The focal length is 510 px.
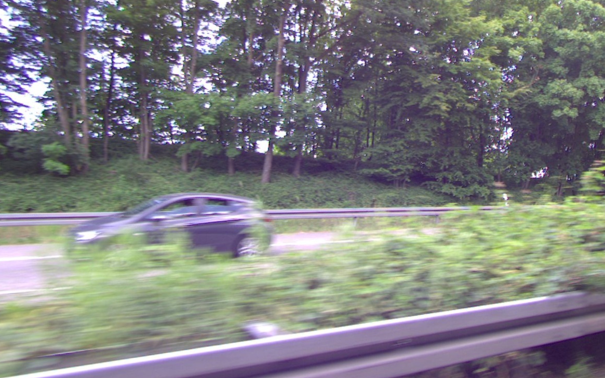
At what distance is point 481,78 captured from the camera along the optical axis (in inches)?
840

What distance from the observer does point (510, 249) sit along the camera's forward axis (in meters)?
3.88

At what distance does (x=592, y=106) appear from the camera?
25739 millimetres

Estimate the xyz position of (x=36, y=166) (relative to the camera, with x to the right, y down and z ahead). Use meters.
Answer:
(-9.60, -0.77, 19.29)

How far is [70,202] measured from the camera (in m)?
17.9

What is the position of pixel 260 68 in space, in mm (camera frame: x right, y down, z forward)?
(-1737, -4956, 21983)

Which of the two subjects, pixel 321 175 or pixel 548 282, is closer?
pixel 548 282

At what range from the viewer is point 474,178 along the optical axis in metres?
26.3

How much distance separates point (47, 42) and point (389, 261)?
18.3 metres

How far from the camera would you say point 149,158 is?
21079 mm

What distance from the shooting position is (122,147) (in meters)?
21.9

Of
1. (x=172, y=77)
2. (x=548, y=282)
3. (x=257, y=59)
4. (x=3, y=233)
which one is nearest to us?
(x=548, y=282)

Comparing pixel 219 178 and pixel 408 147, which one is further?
pixel 408 147

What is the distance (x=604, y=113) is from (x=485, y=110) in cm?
737

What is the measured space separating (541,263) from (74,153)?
731 inches

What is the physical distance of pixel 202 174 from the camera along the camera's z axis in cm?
2100

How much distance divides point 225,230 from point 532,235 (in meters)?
8.11

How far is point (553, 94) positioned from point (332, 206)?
45.0 feet

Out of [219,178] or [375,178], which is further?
[375,178]

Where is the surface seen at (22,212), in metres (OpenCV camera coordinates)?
(-7.46, 0.59, 14.24)

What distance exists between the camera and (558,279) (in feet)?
10.8

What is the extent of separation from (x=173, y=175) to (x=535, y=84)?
1797 cm

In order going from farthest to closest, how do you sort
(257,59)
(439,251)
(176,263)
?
(257,59)
(176,263)
(439,251)
